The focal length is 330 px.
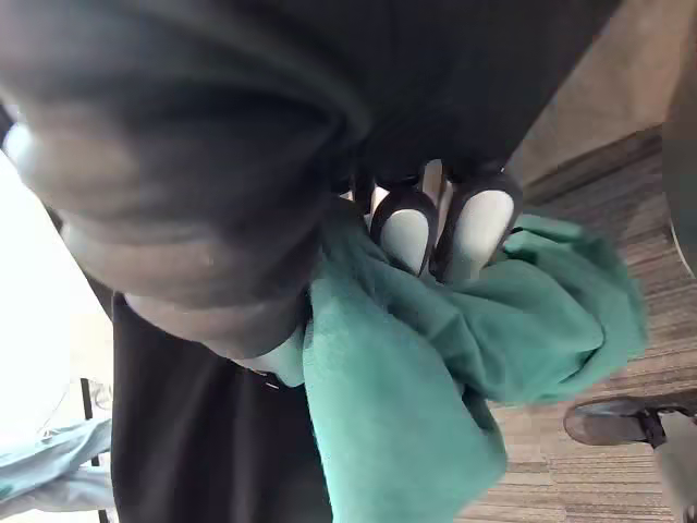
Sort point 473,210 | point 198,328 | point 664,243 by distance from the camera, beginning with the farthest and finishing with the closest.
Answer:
point 664,243 > point 473,210 > point 198,328

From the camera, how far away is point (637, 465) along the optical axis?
0.52 metres

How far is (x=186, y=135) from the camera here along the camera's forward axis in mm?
42

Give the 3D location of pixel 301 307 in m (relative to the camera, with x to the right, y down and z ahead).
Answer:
(-0.009, 0.007, 0.072)

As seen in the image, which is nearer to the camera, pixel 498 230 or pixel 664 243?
pixel 498 230

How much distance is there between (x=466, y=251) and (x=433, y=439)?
50 millimetres

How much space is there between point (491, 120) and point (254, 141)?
57 millimetres

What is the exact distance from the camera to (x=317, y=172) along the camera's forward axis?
0.207 ft

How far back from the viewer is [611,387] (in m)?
0.54

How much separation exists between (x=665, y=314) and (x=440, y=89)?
0.64m

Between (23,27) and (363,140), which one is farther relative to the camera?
(363,140)

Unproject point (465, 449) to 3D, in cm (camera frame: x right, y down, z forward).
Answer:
(3.0, 4.2, 7.9)

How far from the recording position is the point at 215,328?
0.07 meters

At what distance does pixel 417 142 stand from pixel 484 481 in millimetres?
85

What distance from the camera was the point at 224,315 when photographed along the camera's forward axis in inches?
2.57

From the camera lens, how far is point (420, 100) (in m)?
0.07

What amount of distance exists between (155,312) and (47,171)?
0.03 m

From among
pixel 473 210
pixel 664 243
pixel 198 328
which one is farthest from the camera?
pixel 664 243

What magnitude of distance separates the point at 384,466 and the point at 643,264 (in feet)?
2.04

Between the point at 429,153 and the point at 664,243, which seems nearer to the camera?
the point at 429,153

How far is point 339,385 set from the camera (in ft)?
0.24

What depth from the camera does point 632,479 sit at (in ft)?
1.75

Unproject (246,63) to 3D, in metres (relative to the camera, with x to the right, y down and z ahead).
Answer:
(-0.011, -0.025, 0.039)
